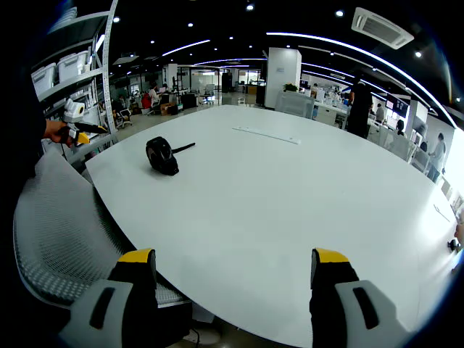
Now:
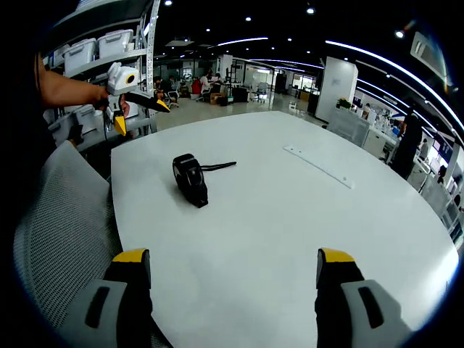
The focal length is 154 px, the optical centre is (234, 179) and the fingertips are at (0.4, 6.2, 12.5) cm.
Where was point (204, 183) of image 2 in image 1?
[173, 157]
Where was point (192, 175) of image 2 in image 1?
[163, 150]
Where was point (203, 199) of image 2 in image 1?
[175, 167]
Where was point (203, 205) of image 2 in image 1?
[176, 173]
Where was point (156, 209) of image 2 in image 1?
[137, 186]
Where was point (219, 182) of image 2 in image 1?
[184, 158]
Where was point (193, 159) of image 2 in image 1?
[163, 139]
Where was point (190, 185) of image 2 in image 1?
[163, 159]
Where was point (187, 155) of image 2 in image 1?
[157, 137]
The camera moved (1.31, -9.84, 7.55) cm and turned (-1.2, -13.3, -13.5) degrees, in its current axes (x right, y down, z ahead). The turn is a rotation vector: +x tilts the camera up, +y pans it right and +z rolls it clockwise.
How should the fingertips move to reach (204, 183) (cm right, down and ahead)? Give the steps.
In image 1: (173, 157)
Lens distortion: too large to triangulate
Depth ≈ 30.6 cm
Right of the camera ≈ -6.1 cm
Down from the camera ≈ 0.9 cm
Offset = (right, down, depth) − fingertips = (-6.1, 0.9, 30.6) − (0.4, 6.2, 12.5) = (-6.5, -5.3, 18.1) cm
Between the fingers? no
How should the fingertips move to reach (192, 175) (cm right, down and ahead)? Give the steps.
In image 1: (163, 150)
Lens distortion: too large to triangulate
Depth ≈ 28.3 cm
Right of the camera ≈ -7.9 cm
Down from the camera ≈ -0.6 cm
Offset = (right, down, depth) − fingertips = (-7.9, -0.6, 28.3) − (0.4, 6.2, 12.5) = (-8.3, -6.8, 15.8) cm
Between the fingers? no
